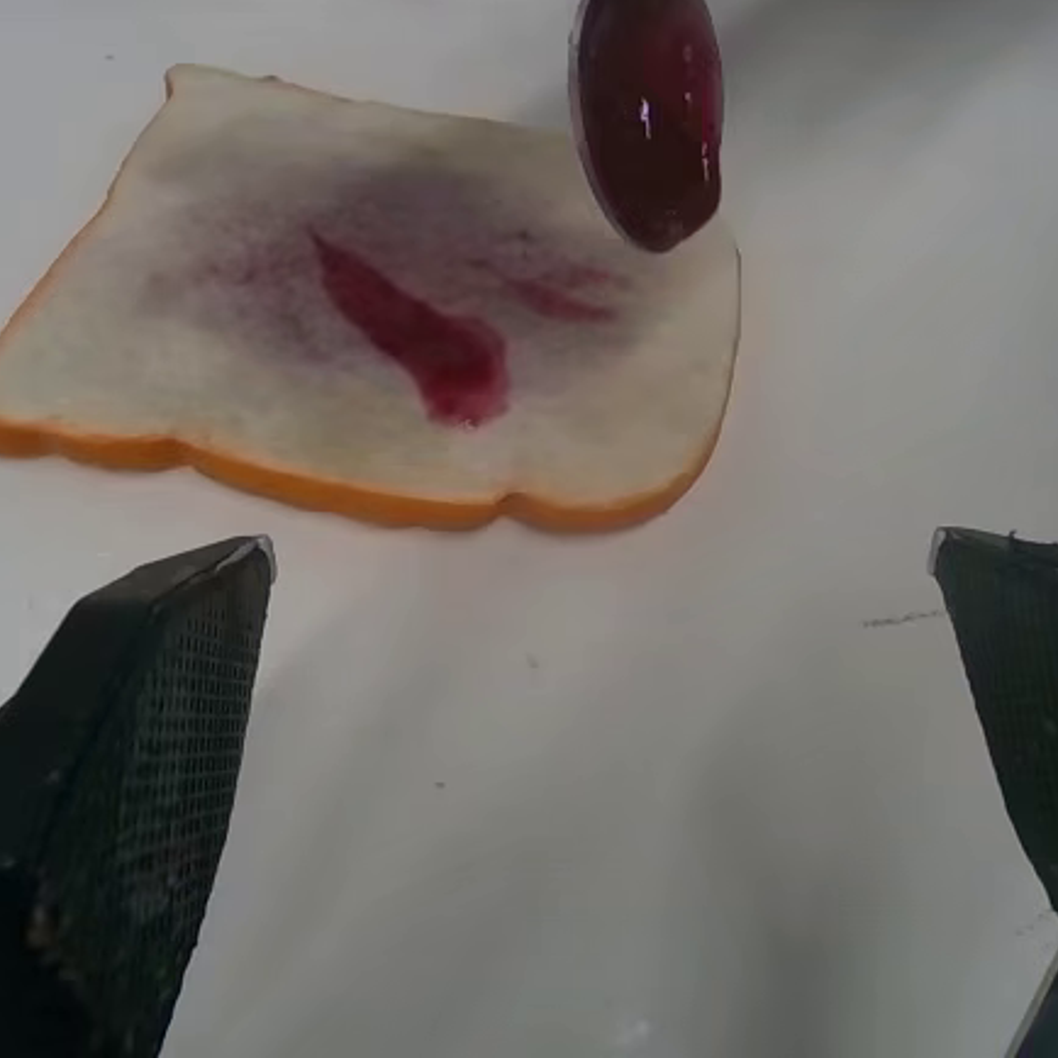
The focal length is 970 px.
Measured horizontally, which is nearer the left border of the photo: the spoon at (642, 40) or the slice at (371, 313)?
the slice
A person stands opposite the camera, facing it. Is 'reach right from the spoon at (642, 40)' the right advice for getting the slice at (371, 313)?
yes
